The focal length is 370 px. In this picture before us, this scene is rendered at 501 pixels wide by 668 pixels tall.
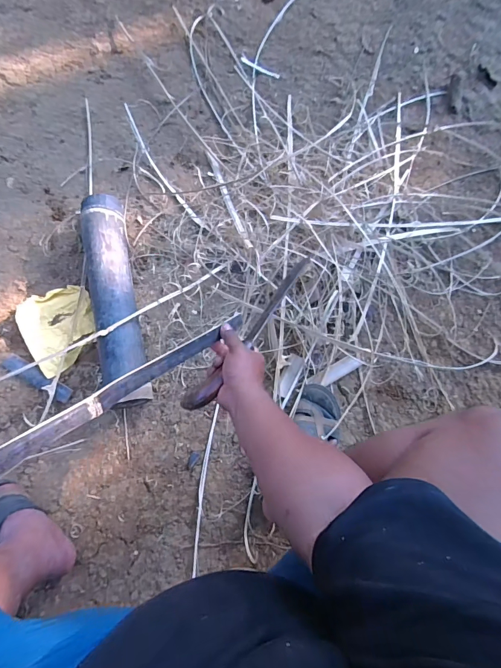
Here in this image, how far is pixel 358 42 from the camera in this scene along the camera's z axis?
3.883 ft

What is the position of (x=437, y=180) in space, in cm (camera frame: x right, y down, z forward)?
(51.7, -42.3, 102.6)

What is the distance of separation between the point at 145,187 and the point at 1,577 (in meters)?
0.842

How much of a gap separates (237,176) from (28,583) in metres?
0.910

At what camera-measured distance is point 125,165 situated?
98.7 centimetres

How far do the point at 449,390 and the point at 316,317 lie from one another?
13.42 inches

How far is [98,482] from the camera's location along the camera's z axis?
2.489 feet

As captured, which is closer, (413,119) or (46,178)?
(46,178)

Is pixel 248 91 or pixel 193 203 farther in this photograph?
pixel 248 91

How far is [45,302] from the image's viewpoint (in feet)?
2.815

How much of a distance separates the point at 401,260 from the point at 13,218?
0.967 m

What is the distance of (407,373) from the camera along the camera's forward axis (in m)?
0.835

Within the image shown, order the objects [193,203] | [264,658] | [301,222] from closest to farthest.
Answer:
[264,658], [301,222], [193,203]

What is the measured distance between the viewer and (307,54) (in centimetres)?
115.3

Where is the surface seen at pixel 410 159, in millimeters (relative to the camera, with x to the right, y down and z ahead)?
(414, -452, 959)

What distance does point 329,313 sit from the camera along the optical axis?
848 millimetres

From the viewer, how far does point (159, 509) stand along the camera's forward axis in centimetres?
74.6

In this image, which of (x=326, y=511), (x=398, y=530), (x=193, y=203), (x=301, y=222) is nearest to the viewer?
(x=398, y=530)

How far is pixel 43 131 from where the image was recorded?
3.306 ft

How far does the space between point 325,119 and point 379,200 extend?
0.333 metres

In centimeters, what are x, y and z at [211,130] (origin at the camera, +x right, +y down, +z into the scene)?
(-10.8, -56.5, 103.2)

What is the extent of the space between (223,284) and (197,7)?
98.3cm

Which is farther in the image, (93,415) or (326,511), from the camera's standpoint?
(93,415)
